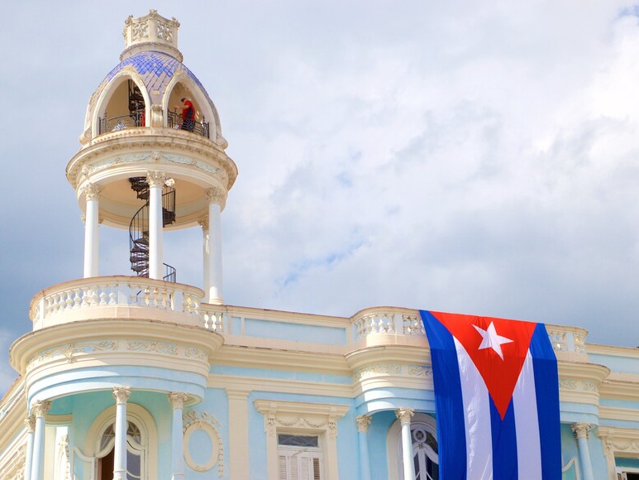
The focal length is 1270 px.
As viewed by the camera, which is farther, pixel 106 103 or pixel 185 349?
pixel 106 103

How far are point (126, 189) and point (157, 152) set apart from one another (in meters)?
2.57

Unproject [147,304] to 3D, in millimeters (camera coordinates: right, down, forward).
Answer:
(-3678, 1371, 27065)

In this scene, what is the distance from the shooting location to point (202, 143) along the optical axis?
3229 cm

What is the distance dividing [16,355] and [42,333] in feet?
4.22

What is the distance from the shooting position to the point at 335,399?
96.4ft

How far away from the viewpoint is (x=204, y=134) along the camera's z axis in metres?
33.8

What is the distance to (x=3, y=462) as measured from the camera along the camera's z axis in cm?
3240

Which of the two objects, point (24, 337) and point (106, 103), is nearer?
point (24, 337)

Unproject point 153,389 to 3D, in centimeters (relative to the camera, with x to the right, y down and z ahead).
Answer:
(-347, 311, 2641)

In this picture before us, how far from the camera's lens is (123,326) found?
26.3 metres

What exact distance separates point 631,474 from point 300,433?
9.27m

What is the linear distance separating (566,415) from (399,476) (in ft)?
15.2

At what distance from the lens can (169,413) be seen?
2740 cm

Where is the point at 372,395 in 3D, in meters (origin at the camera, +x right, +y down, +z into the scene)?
(1.21, 3.55, 29.04)

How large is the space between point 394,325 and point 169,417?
5.84 m

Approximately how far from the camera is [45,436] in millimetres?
27265

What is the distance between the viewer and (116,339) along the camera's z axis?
26419 mm

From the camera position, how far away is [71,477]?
27020 mm

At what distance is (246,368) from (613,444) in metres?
9.92
